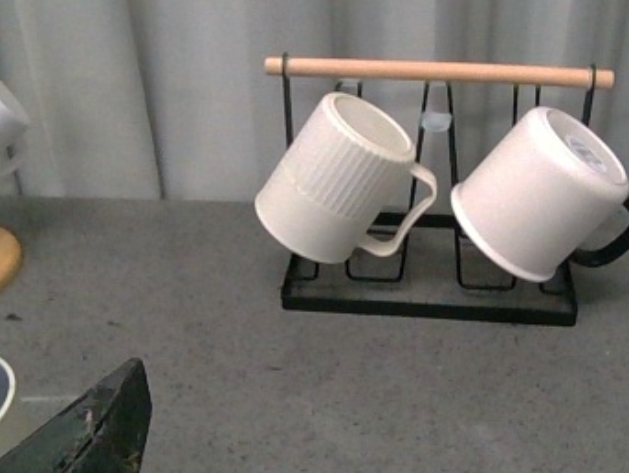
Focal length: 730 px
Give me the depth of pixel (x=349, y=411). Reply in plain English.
The distance from the camera to pixel (x=349, y=411) is 47.5 cm.

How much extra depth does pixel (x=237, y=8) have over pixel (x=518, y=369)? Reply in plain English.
The depth gap between pixel (x=518, y=369) and the farther pixel (x=237, y=8) is 11.3 cm.

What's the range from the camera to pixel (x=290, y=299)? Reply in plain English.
The distance between the camera and pixel (x=290, y=299) comes out to 56.8 cm.

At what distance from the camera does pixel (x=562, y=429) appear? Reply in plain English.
In camera coordinates, pixel (x=562, y=429) has a depth of 45.0 cm.

